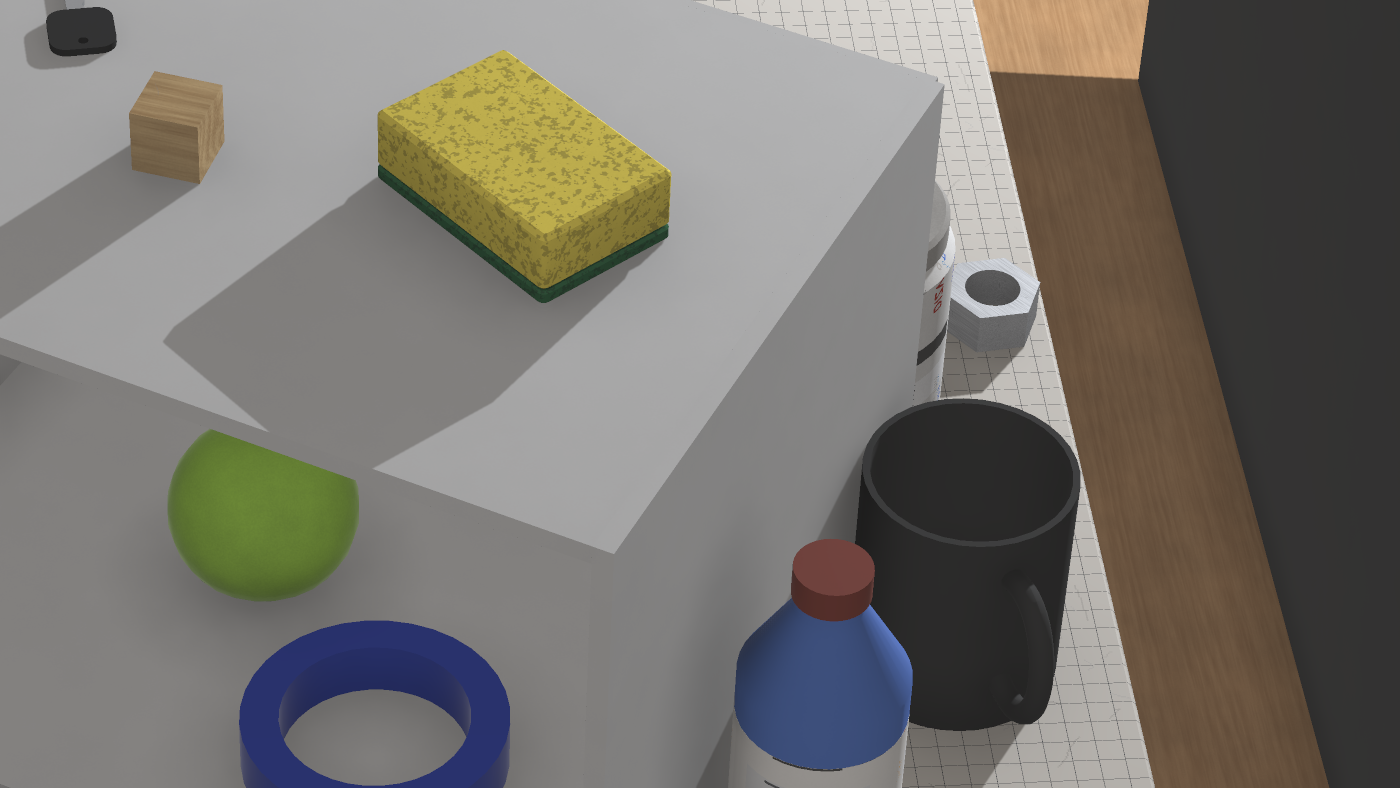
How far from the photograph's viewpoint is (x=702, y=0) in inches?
85.51

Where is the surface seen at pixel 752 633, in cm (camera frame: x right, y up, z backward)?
(2.0, -9.0, -166.9)

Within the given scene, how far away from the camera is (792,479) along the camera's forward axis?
1.698 meters

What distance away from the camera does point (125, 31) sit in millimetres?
1726

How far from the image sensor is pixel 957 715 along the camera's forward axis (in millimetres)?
1802

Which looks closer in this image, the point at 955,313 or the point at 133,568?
the point at 133,568

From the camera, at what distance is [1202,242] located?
3020mm

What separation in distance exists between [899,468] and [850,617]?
0.205m

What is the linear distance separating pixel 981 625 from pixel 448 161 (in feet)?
1.007

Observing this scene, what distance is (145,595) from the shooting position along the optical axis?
1835 millimetres

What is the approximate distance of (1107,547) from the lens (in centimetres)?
285.4

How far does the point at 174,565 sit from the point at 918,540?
1.055 feet

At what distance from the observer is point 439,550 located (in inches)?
73.33

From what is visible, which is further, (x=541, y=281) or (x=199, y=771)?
(x=199, y=771)

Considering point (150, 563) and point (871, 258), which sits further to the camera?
point (150, 563)

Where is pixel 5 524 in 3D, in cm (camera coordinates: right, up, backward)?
(-29.1, -5.5, -186.3)

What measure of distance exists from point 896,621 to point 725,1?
488 mm

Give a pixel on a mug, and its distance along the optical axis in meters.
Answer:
(971, 591), 1.756 meters
